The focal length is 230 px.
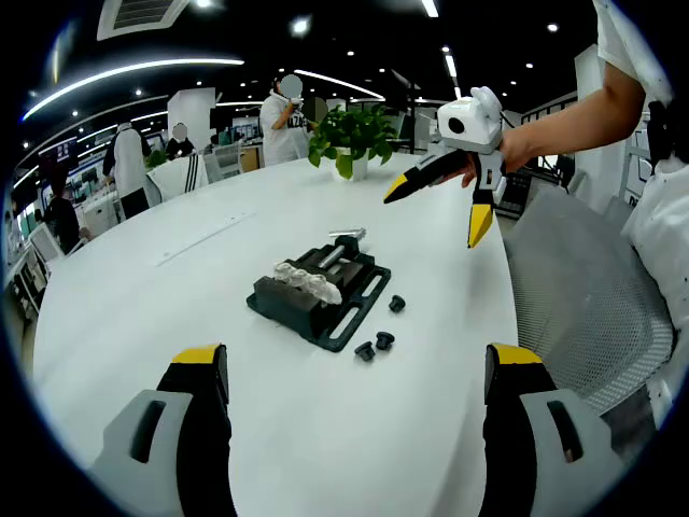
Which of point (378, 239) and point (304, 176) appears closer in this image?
point (378, 239)

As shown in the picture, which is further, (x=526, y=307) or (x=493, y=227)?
(x=493, y=227)

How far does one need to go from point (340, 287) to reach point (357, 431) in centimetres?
14.9

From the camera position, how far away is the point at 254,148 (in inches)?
174.71

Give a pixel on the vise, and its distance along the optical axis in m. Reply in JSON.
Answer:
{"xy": [296, 306], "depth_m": 0.206}

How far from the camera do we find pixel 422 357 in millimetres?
200

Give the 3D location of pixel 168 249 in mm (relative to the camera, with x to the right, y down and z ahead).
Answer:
(-413, -3, 388)

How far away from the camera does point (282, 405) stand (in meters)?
0.15

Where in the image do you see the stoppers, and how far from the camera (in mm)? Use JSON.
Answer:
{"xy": [382, 340], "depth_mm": 208}

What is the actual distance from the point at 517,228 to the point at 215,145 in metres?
4.45

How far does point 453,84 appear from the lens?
14.506 ft

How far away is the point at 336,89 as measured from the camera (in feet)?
17.29

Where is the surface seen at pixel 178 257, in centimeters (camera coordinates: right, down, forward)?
(-34.7, 1.4, 35.6)

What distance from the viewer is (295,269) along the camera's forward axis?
24.8 centimetres

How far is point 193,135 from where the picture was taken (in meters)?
4.06

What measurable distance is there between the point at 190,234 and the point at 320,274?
1.381 ft

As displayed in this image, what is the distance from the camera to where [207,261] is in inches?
13.77

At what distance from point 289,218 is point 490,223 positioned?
426 mm

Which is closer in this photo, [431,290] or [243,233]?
[431,290]
